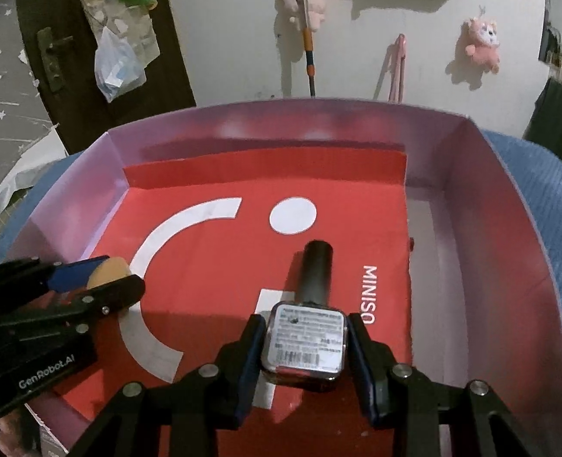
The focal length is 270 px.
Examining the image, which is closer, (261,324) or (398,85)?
(261,324)

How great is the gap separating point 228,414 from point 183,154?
209 millimetres

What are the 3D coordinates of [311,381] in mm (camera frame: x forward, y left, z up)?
(91, -11, -60)

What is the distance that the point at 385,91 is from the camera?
105.6 centimetres

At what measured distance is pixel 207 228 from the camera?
18.9 cm

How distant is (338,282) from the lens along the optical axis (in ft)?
0.468

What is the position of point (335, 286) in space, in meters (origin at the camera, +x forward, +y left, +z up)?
(0.142, -0.030, -0.032)

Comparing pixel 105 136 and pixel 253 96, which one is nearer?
pixel 105 136

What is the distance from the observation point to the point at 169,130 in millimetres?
202

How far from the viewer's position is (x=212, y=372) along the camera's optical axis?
0.239ft

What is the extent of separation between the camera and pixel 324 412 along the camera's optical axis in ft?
0.317

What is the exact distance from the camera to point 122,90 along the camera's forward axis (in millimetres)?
752

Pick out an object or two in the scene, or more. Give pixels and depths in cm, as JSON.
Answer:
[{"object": "small bottle", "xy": [306, 343], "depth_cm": 9.6}, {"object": "ball", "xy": [109, 270], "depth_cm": 15.7}, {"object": "pink box", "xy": [519, 257], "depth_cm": 7.4}]

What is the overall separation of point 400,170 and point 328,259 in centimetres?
8.7

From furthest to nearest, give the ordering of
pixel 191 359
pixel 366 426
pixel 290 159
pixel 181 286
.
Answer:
pixel 290 159 > pixel 181 286 > pixel 191 359 > pixel 366 426

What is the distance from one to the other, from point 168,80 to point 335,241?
52.97 inches

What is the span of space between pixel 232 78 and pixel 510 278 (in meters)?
1.432

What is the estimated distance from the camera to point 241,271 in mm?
160
